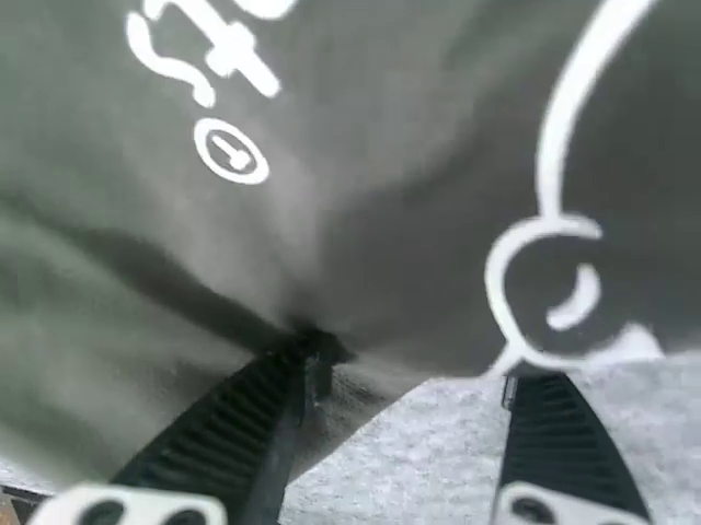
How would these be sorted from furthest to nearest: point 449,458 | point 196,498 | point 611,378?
point 449,458 → point 611,378 → point 196,498

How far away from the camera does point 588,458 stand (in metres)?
0.085

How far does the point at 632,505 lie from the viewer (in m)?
0.075

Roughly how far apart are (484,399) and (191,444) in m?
0.091

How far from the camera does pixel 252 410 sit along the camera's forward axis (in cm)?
9.9

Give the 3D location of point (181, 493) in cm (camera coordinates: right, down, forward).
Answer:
(-2.7, 3.5, 7.6)

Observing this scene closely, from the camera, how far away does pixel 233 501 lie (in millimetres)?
79

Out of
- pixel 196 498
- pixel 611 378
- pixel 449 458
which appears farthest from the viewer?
pixel 449 458

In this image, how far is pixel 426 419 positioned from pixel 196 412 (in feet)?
0.281

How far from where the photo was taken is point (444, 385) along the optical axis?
0.145m

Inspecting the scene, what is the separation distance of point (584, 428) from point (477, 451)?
8.7 cm

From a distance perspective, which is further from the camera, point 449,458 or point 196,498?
point 449,458

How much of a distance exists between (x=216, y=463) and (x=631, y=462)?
150mm

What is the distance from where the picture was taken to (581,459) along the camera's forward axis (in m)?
0.085

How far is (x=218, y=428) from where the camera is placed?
9.3 cm

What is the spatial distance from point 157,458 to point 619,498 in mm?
75

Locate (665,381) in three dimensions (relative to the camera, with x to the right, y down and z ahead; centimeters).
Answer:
(8.3, 3.2, 13.5)

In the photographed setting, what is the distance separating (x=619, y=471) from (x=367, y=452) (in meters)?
0.110

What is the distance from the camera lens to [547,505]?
72 millimetres

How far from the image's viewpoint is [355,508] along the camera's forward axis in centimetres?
21.9

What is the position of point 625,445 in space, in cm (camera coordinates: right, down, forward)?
(8.7, 6.0, 16.3)
